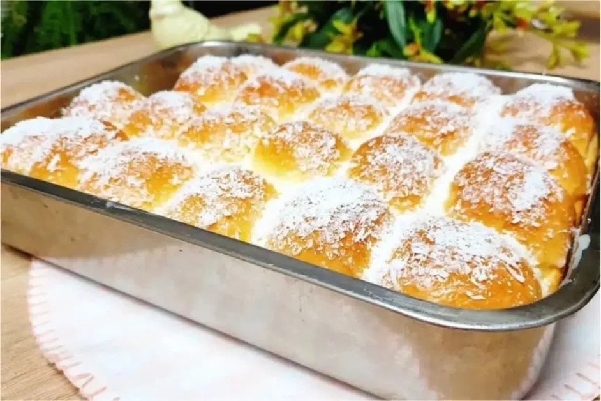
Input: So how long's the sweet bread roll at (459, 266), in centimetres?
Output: 6.8 centimetres.
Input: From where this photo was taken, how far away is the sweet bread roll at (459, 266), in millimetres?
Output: 393 millimetres.
